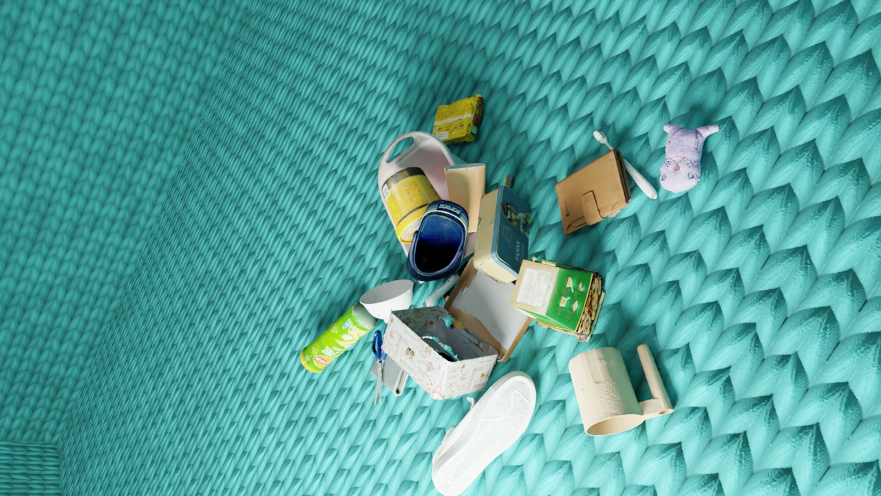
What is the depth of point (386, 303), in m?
1.306
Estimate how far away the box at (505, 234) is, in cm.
111.7
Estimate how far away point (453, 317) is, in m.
1.234
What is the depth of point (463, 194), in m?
1.151
